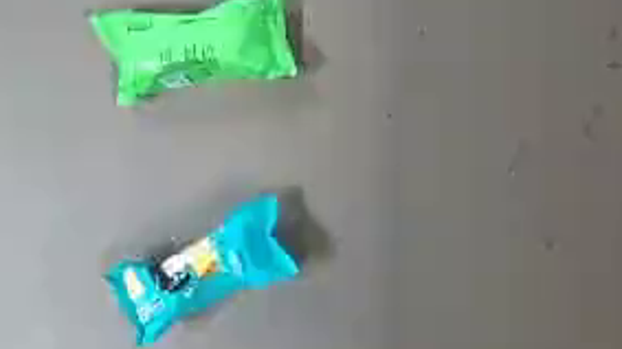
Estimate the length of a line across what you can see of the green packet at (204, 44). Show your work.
True size ~ 10.9 cm
Edge pixels: (112, 58), (286, 32)
Apparent size = sqrt((286 - 112)**2 + (58 - 32)**2) = 176 px
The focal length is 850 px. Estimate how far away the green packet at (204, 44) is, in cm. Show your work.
Depth = focal length * true size / apparent size = 850 * 10.9 / 176 = 52.6 cm
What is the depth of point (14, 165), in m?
0.576
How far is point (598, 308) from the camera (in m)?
0.547
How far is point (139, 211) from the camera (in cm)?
57.2
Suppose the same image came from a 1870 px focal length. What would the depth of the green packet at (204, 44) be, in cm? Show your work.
Depth = focal length * true size / apparent size = 1870 * 10.9 / 176 = 115.8 cm
